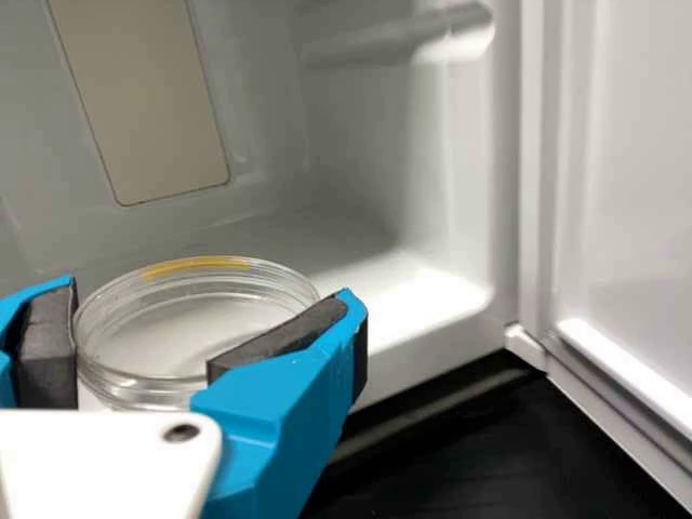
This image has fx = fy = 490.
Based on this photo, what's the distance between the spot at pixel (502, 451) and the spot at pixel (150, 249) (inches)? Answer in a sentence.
The 3D distance between the spot at pixel (502, 451) and the spot at pixel (150, 249) comes to 13.8 in.
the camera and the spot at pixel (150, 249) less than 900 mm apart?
Yes
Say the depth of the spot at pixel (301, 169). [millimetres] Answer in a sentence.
The spot at pixel (301, 169) appears at a camera distance of 497 mm.
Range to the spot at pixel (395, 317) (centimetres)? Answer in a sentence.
The distance between the lens and the spot at pixel (395, 317) is 28.2 cm.
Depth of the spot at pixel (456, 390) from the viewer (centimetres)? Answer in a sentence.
Seen from the camera, the spot at pixel (456, 390) lies at a depth of 28.4 cm.
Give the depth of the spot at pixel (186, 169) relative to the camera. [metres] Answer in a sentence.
Along the camera's viewing axis, the spot at pixel (186, 169) is 0.461 m out.
